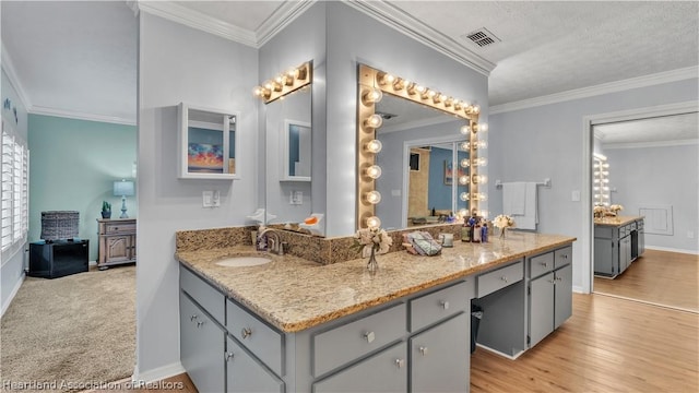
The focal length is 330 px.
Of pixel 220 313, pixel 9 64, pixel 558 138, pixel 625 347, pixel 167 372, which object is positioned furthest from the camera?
pixel 558 138

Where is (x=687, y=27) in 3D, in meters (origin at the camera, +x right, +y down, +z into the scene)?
(2.61, -1.30, 2.56)

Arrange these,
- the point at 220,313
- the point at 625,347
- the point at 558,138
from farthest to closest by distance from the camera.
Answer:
1. the point at 558,138
2. the point at 625,347
3. the point at 220,313

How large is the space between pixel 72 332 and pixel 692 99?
6.26 metres

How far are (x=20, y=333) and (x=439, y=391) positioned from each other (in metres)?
3.53

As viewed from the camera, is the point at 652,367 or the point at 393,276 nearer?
the point at 393,276

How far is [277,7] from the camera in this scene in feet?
7.22

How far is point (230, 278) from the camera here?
1.59 meters

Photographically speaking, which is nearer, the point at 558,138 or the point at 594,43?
the point at 594,43

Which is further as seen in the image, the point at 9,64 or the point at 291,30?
the point at 9,64

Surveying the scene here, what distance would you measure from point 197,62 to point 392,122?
1.45 m

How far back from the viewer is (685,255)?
629 cm

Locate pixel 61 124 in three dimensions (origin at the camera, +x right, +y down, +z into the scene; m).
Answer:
(-4.57, -1.14, 5.28)

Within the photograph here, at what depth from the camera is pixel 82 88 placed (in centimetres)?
412

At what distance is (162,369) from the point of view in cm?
221

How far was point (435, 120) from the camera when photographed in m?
2.75

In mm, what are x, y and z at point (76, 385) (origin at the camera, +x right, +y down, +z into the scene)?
(-1748, 1216, 2133)

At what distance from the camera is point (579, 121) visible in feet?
13.4

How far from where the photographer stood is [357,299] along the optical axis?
4.26 ft

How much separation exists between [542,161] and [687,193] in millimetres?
4662

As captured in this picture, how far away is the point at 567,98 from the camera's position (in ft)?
13.7

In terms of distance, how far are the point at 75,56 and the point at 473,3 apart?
3484 mm

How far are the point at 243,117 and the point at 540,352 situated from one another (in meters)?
2.92
